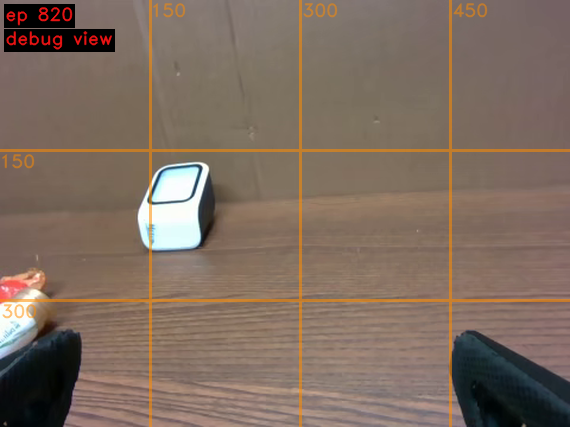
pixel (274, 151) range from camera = 0.626 m
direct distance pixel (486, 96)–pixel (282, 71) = 0.284 m
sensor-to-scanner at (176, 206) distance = 0.520 m
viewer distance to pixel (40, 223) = 0.696 m
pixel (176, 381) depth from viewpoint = 0.326 m
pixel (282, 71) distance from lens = 0.568 m
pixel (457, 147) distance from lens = 0.573 m
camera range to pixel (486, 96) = 0.537 m
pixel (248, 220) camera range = 0.598 m
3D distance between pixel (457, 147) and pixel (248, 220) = 0.326 m
